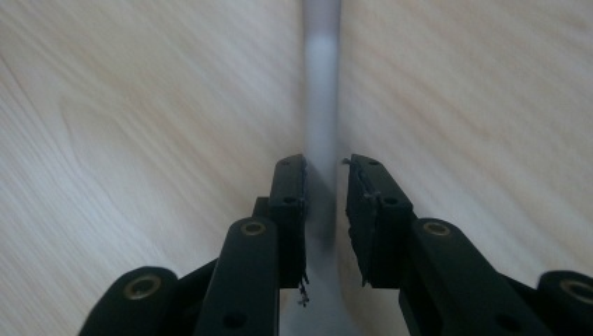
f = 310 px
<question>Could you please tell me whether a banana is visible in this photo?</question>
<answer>No, there is no banana.</answer>
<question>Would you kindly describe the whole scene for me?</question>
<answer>Two black gripper jaws reach in from the bottom of the view, on either side of a long, slim, pale grey object that looks like a handle. The object widens towards the bottom of the picture. Behind it is a light surface with a wood-grain pattern.</answer>
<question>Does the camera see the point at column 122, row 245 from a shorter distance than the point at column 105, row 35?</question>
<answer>yes</answer>
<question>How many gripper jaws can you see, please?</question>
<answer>There are two gripper jaws.</answer>
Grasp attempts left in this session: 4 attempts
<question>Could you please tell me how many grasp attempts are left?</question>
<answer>There are 4 grasp attempts left.</answer>
